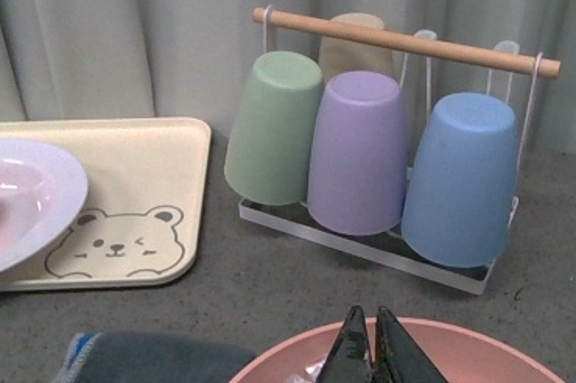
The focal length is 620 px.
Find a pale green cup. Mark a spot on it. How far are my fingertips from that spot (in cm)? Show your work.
Where the fingertips would meet: at (351, 322), depth ~ 10.0 cm
Pale green cup: at (282, 91), depth ~ 45.4 cm
Forward = object depth - fingertip depth = 45.4 - 10.0 = 35.4 cm
Right of the fingertips ~ -2.3 cm
Down from the fingertips ~ -9.0 cm
Total distance = sqrt(forward**2 + right**2 + down**2) = sqrt(35.4**2 + (-2.3)**2 + (-9.0)**2) = 36.6 cm
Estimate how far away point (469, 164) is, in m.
0.404
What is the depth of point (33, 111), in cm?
70.3
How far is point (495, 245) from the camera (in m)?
0.441
